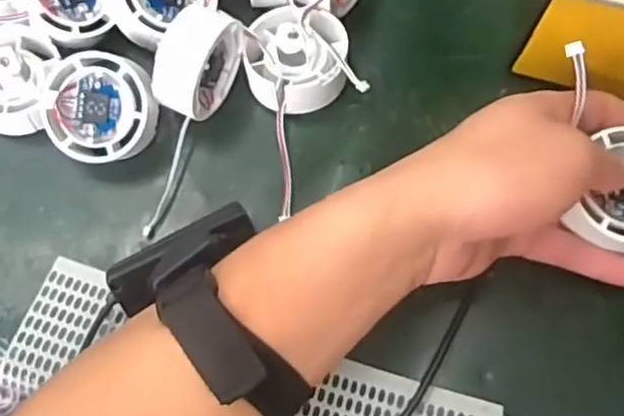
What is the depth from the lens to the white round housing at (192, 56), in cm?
33.7
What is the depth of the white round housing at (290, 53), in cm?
34.6
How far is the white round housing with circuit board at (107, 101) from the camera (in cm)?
33.6
